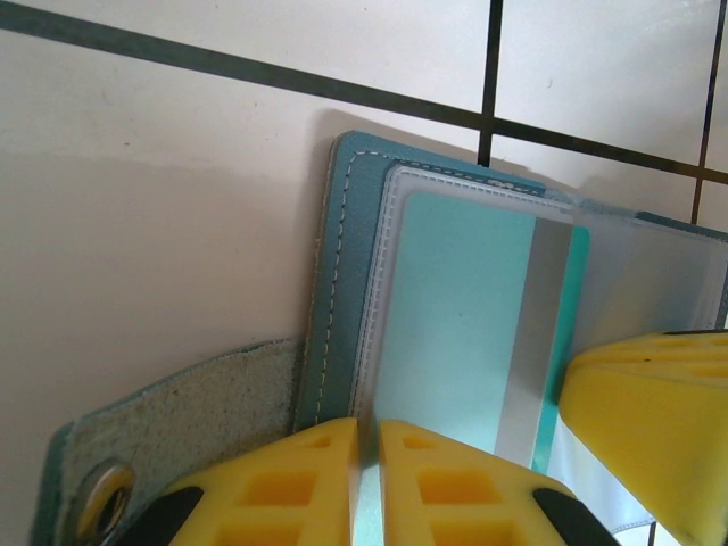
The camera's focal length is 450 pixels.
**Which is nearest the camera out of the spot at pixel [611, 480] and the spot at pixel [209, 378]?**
the spot at pixel [209, 378]

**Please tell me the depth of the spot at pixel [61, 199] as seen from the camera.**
2.7 in

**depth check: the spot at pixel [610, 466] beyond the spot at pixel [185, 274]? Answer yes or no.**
yes

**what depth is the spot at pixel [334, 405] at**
3.5 in

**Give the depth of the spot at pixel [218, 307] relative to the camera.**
3.2 in

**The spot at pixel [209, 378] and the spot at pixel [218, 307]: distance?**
0.5 in

